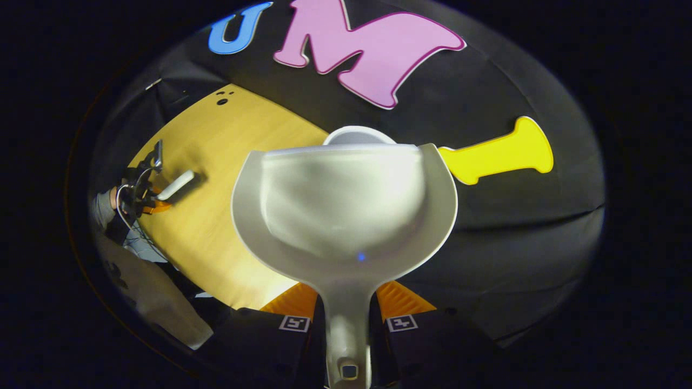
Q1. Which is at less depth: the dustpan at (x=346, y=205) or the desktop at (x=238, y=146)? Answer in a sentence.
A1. The nearer one is the dustpan.

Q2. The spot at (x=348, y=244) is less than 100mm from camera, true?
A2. No

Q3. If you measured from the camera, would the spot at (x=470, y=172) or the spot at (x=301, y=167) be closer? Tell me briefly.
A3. The spot at (x=301, y=167), by the look of it.

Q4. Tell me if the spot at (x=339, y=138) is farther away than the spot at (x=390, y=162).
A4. Yes

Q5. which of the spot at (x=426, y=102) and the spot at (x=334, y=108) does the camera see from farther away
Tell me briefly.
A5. The spot at (x=334, y=108), by depth.

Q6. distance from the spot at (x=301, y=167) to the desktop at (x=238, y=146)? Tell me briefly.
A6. Just about 509mm.

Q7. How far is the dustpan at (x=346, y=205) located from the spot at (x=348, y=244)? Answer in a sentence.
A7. It's about 44mm.

